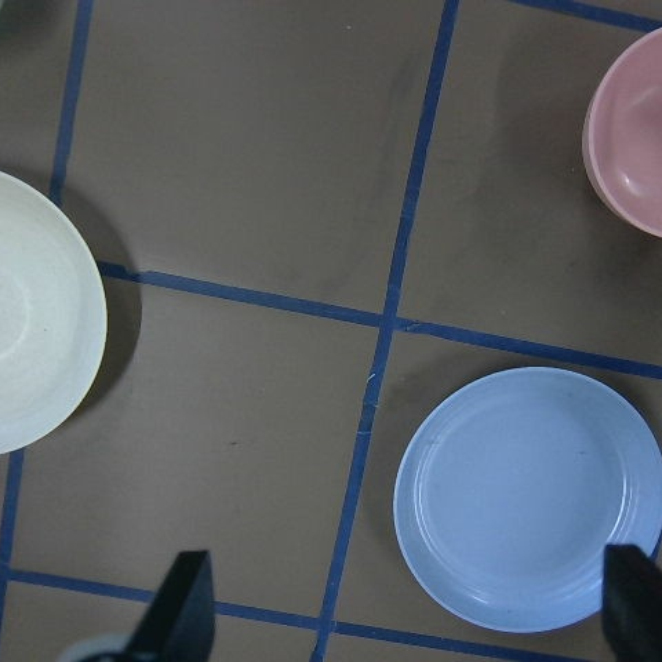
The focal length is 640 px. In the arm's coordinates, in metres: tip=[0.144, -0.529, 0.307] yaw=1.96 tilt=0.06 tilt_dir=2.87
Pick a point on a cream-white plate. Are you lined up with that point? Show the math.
Cream-white plate: at (8, 295)
Going straight down, the gripper lands at: (356, 383)
Offset right in the picture ≈ -0.246 m
Offset up in the picture ≈ 0.070 m
Picture right, in the arm's axes = (cos(yaw), sin(yaw)) = (cos(1.96), sin(1.96)) = (-0.379, 0.925)
Picture up, in the arm's axes = (-sin(yaw), cos(yaw)) = (-0.925, -0.379)
Move = offset right * picture right + offset up * picture up = -0.246 * (-0.379, 0.925) + 0.070 * (-0.925, -0.379) = (0.028, -0.254) m
Goal = tip + move = (0.144, -0.529) + (0.028, -0.254) = (0.172, -0.783) m
Length of the move = sqrt(0.028^2 + (-0.254)^2) = 0.256 m
Lined up (within 0.02 m)? 0.256 >= 0.02, so no
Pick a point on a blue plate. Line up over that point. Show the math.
Blue plate: at (533, 469)
Going straight down, the gripper lands at: (356, 383)
Offset right in the picture ≈ 0.131 m
Offset up in the picture ≈ -0.070 m
Picture right, in the arm's axes = (cos(yaw), sin(yaw)) = (cos(1.96), sin(1.96)) = (-0.379, 0.925)
Picture up, in the arm's axes = (-sin(yaw), cos(yaw)) = (-0.925, -0.379)
Move = offset right * picture right + offset up * picture up = 0.131 * (-0.379, 0.925) + (-0.070) * (-0.925, -0.379) = (0.015, 0.148) m
Goal = tip + move = (0.144, -0.529) + (0.015, 0.148) = (0.159, -0.381) m
Length of the move = sqrt(0.015^2 + 0.148^2) = 0.149 m
Lined up before moving (within 0.02 m)? 0.149 >= 0.02, so no
